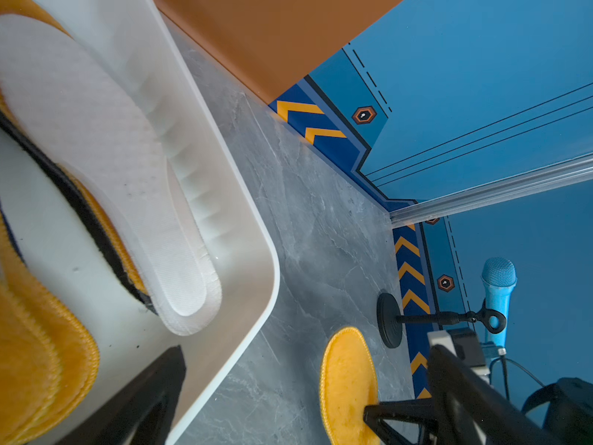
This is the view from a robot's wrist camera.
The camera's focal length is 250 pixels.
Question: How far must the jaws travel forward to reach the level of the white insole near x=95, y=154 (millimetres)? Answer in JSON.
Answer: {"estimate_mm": 118}

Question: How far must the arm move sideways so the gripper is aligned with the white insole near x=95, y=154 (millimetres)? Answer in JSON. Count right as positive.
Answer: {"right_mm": -153}

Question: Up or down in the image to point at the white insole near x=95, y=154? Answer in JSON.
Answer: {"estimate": "up"}

